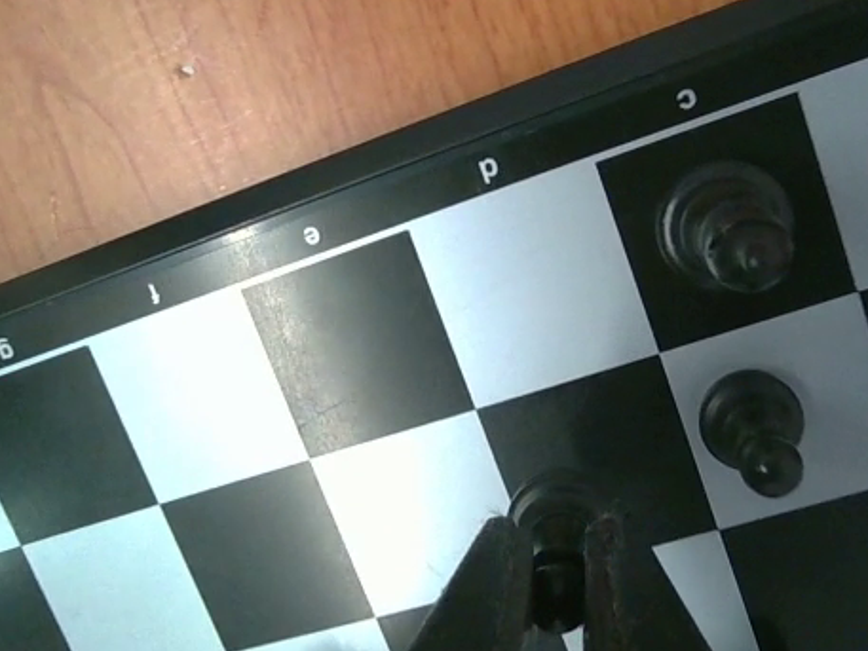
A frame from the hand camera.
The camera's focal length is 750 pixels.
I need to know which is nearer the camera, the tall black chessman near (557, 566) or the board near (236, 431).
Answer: the tall black chessman
